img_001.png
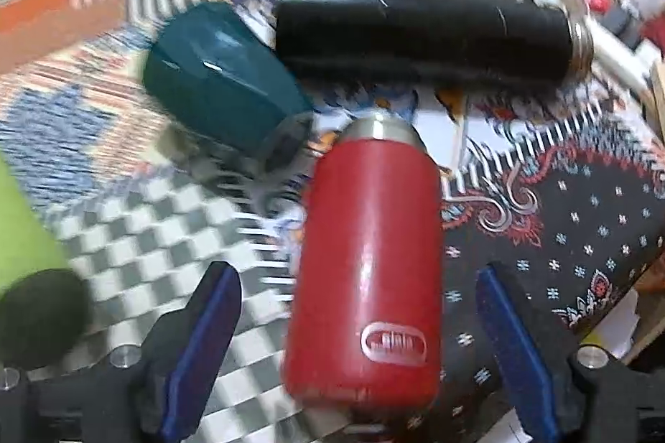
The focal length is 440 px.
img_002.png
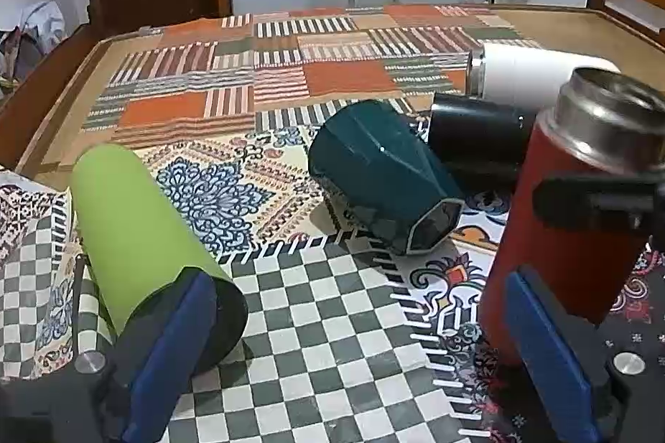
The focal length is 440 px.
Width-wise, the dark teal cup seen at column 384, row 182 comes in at 6.4 cm.
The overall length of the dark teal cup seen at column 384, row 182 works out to 10.3 cm.
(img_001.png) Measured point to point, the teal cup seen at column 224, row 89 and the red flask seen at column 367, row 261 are 12.2 cm apart.
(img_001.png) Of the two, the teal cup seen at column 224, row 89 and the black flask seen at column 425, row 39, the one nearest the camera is the teal cup.
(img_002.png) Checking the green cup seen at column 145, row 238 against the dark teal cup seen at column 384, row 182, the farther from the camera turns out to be the dark teal cup.
